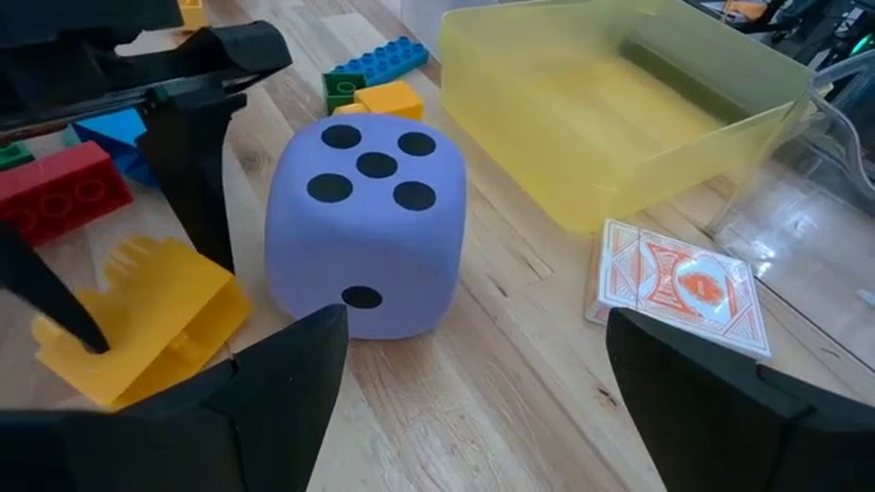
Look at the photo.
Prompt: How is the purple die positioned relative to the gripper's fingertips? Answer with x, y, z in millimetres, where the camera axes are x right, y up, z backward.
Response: (-38, 35, -58)

